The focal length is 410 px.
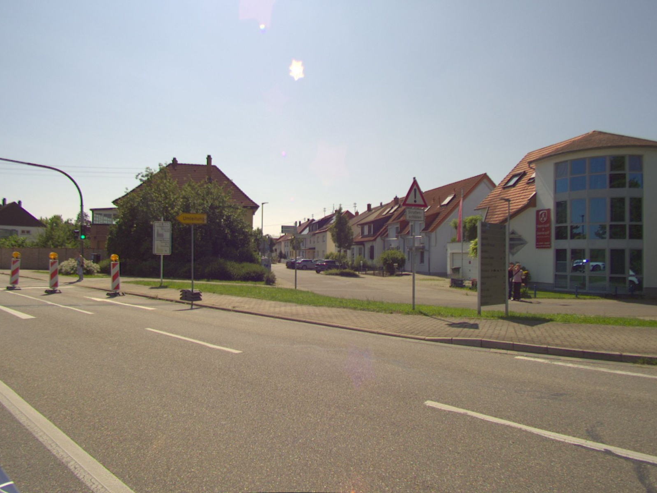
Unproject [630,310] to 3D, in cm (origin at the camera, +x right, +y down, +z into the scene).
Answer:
(1245, 259, 1806)

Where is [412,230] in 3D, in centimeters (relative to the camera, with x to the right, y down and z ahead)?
(887, -169, 4476)

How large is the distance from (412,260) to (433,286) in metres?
13.8

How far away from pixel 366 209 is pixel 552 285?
4323 cm

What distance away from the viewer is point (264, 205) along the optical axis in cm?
3611

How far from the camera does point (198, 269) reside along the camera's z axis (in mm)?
27310

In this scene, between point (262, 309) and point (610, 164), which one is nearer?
point (262, 309)

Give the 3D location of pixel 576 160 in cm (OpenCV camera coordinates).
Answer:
(1447, -493, 2525)

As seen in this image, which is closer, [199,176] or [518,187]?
[518,187]

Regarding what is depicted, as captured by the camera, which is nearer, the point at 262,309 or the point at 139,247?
the point at 262,309

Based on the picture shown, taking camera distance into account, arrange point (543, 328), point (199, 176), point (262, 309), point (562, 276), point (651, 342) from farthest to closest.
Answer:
point (199, 176) > point (562, 276) > point (262, 309) > point (543, 328) > point (651, 342)

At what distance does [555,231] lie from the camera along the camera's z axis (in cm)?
2628

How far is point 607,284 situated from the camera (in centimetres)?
2419

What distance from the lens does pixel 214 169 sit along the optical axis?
46.1 m

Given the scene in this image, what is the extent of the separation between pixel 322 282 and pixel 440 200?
1956 cm

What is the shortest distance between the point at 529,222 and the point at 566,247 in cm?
293

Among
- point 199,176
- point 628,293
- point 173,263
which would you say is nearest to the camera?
point 628,293

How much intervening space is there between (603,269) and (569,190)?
15.8 ft

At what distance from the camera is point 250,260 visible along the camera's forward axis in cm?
3112

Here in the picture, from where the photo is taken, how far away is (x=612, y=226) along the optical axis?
2454 cm

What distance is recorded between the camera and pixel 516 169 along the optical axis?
33865 millimetres

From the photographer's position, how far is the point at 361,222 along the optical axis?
62.6 metres

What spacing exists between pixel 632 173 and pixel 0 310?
2974 cm
